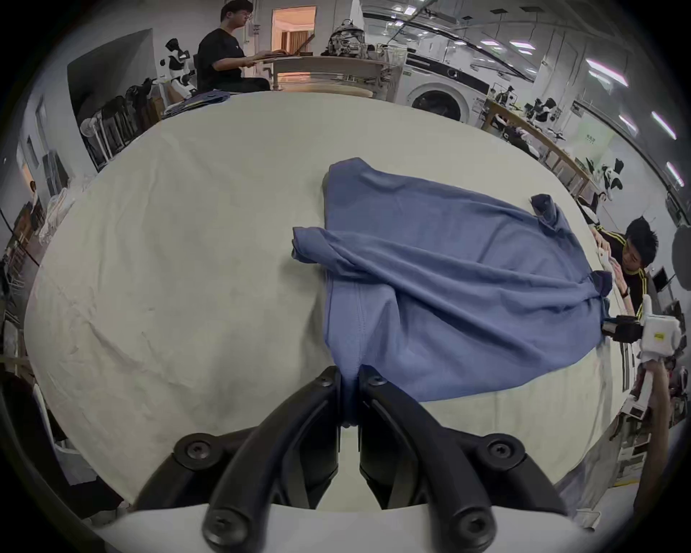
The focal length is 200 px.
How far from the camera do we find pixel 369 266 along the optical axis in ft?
0.57

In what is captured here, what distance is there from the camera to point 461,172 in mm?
339

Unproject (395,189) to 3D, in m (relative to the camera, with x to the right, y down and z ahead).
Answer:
(0.064, -0.113, 0.245)

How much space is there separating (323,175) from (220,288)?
0.20m

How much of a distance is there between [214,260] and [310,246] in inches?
3.96

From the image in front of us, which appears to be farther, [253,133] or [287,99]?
[287,99]

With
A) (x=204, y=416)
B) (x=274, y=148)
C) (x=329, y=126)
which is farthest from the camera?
(x=329, y=126)

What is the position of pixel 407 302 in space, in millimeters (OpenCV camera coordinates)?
(57, 24, 182)

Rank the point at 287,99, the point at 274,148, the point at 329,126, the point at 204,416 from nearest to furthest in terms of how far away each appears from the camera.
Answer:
1. the point at 204,416
2. the point at 274,148
3. the point at 329,126
4. the point at 287,99

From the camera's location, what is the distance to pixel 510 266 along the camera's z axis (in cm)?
23.0

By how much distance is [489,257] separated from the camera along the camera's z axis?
224mm

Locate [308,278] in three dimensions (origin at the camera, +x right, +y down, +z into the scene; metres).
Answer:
(-0.034, 0.001, 0.187)

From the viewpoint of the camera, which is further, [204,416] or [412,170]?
[412,170]

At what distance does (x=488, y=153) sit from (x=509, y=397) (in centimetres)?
66.9

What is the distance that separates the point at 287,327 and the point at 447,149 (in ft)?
1.70

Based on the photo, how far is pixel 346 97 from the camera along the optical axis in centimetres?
58.2

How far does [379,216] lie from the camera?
236 mm

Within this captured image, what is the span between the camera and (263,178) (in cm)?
24.6

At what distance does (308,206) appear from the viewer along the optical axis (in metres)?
0.23

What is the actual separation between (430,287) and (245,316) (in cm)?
16.9

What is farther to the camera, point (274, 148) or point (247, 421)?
point (274, 148)

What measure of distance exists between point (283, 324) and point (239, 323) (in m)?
0.04

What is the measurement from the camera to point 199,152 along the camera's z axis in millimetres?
273
